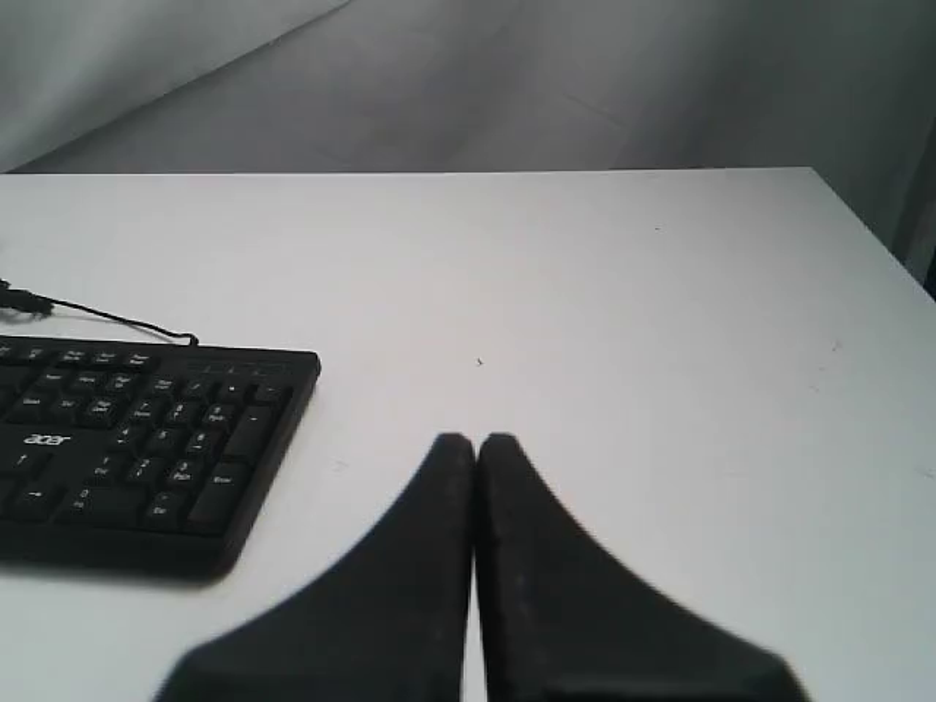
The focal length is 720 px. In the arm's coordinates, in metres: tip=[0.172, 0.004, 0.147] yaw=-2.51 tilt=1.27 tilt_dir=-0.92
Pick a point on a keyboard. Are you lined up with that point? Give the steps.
Keyboard: pixel (138, 439)
Going straight down, the gripper lands: below the image
Gap right in the image ≈ -0.159 m
Gap up in the image ≈ 0.164 m
Image right, in the arm's axes = (cos(yaw), sin(yaw)) = (cos(-2.51), sin(-2.51)) = (-0.807, -0.590)
Image up, in the arm's axes = (-sin(yaw), cos(yaw)) = (0.590, -0.807)
Move = gap right × image right + gap up × image up = -0.159 × (-0.807, -0.590) + 0.164 × (0.590, -0.807) = (0.225, -0.039) m
Target = tip + move = (0.172, 0.004) + (0.225, -0.039) = (0.397, -0.035) m
Length of the move = √(0.225² + (-0.039)²) = 0.228 m
Lined up (within 0.02 m)? 0.228 ≥ 0.02, so no
